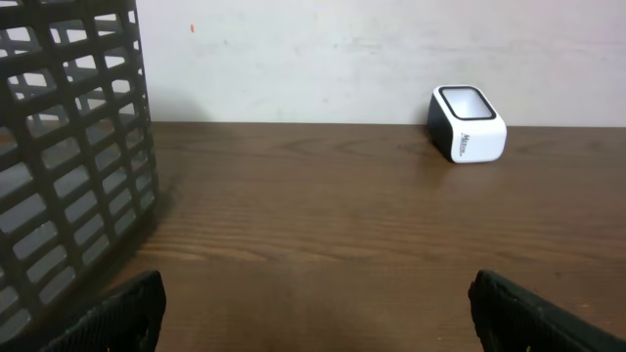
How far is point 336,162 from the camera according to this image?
494 millimetres

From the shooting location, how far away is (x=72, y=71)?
0.224 meters

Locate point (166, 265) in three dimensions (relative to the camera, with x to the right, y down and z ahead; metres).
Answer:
(-0.149, 0.088, 0.315)

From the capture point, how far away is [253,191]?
427 mm

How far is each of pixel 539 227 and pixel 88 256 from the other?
465 millimetres

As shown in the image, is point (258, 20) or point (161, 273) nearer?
point (161, 273)

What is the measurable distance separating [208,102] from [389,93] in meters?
0.341

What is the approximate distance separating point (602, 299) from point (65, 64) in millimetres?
476

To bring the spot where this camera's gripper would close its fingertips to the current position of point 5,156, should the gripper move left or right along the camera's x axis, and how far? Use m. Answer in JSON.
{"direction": "left", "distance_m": 0.178}

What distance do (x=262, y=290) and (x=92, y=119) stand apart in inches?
7.83

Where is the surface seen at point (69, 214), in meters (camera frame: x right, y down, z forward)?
(-0.188, 0.029, 0.240)

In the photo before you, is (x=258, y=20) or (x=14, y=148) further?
(x=258, y=20)

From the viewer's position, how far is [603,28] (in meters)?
0.529

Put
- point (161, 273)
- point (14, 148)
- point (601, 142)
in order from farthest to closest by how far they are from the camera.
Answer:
point (601, 142), point (161, 273), point (14, 148)

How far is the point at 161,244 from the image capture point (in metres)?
0.338

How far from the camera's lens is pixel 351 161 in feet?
1.632

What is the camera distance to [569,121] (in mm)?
620

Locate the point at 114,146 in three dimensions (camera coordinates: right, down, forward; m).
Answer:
(-0.178, -0.027, 0.279)

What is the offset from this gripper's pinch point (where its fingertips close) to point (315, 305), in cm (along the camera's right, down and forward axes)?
(0.0, 8.0, 18.4)

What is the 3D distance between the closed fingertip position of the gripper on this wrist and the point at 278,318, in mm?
195

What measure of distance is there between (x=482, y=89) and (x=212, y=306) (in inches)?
22.64

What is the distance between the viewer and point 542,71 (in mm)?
567

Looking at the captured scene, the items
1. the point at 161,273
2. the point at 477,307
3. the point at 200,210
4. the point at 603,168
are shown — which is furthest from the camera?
the point at 603,168

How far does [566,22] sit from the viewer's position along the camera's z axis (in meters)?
0.523

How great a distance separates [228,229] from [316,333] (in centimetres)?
16.0

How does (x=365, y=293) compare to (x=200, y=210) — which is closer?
(x=365, y=293)

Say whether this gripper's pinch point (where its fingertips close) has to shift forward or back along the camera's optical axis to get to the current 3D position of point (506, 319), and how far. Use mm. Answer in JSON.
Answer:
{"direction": "back", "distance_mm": 17}
